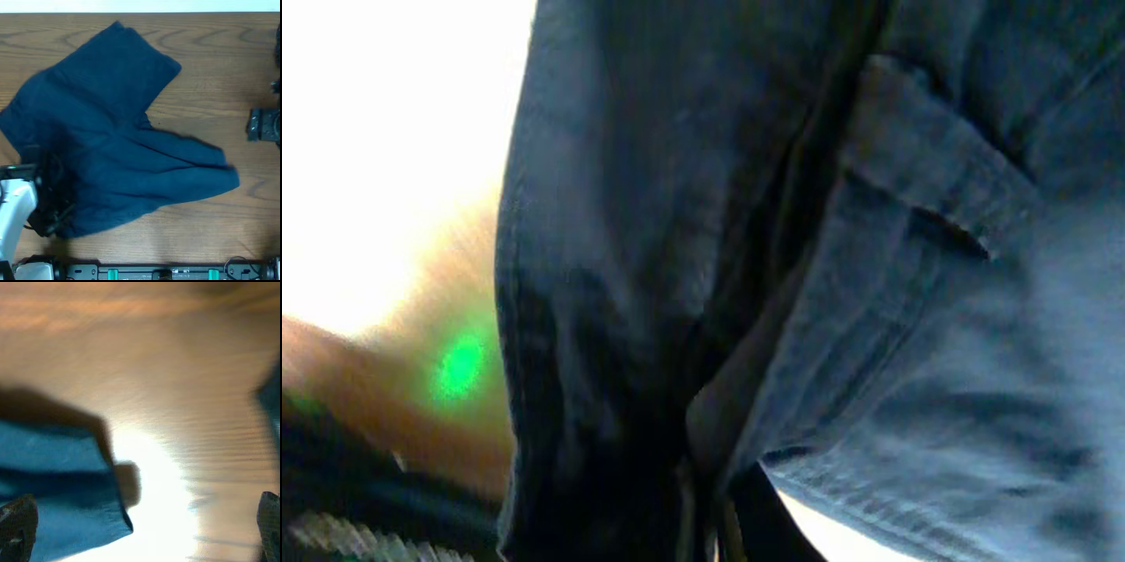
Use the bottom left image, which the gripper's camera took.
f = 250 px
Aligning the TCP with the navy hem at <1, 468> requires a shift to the left.
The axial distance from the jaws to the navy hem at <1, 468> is 0.148m.
